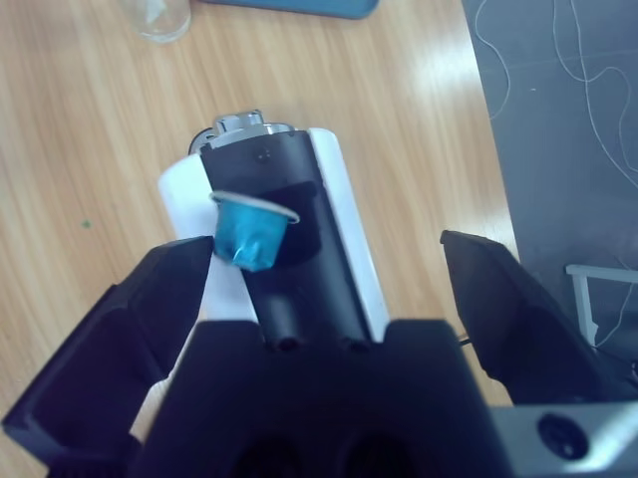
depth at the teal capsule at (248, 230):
11.3 cm.
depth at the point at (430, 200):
40.7 cm.
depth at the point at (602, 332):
161.5 cm.
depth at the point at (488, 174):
43.1 cm.
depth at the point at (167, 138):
31.3 cm.
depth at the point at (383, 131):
38.2 cm.
